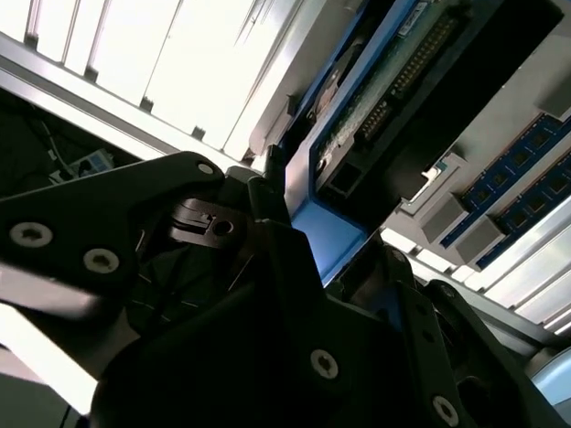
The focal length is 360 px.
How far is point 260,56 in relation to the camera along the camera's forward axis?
0.230m

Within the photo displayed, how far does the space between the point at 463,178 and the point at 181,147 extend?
0.207 metres

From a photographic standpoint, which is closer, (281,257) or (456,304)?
(281,257)

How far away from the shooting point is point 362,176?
0.101 metres

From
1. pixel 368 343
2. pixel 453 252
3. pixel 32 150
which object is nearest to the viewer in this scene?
pixel 368 343

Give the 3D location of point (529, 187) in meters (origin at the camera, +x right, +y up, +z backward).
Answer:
(0.177, 0.019, -0.262)

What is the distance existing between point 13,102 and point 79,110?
3.688 feet

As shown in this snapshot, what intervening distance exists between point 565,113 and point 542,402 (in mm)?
191

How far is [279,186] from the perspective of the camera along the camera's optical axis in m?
0.123

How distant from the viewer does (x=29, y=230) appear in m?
0.063

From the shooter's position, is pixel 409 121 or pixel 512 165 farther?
pixel 512 165

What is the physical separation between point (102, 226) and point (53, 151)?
133.2 cm

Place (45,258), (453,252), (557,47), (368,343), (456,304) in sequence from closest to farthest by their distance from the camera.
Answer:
(45,258), (368,343), (456,304), (557,47), (453,252)

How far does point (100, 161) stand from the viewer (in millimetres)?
1176

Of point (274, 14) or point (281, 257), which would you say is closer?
point (281, 257)

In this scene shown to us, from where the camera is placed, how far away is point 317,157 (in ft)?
0.409

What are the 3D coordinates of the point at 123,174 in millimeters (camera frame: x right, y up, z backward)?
(-40, 10, -88)

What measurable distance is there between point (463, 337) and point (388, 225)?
18.1 centimetres

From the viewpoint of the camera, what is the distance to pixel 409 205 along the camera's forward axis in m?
0.263

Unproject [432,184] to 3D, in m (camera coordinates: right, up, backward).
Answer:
(0.103, 0.021, -0.253)

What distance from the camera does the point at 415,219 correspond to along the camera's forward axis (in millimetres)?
274

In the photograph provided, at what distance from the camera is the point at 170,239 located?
10.7 cm
